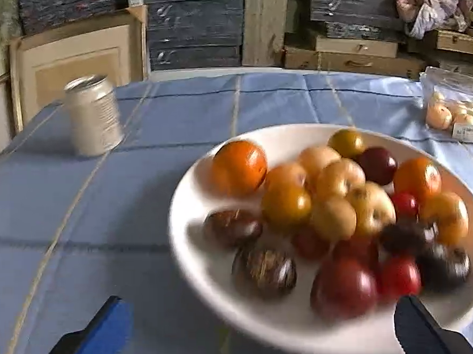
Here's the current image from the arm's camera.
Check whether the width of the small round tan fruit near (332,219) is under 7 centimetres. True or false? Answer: True
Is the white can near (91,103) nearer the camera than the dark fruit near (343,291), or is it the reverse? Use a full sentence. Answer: The white can near (91,103) and the dark fruit near (343,291) differ in depth, and the closer of them is the dark fruit.
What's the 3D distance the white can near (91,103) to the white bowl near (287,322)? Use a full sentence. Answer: The distance separating the white can near (91,103) and the white bowl near (287,322) is roughly 30.5 centimetres.
